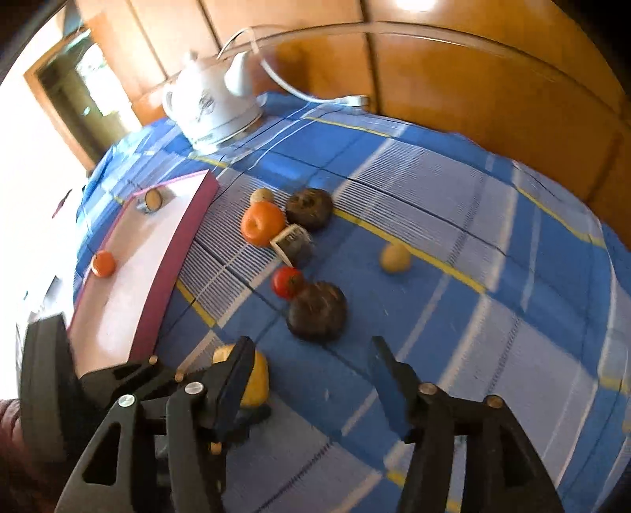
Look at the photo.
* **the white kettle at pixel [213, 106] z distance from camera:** 29.4 centimetres
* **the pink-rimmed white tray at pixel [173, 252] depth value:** 22.1 centimetres
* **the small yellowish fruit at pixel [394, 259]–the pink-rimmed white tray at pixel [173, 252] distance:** 21.1 centimetres
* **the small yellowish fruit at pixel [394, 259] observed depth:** 18.0 centimetres
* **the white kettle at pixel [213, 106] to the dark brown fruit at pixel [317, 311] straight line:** 35.9 centimetres
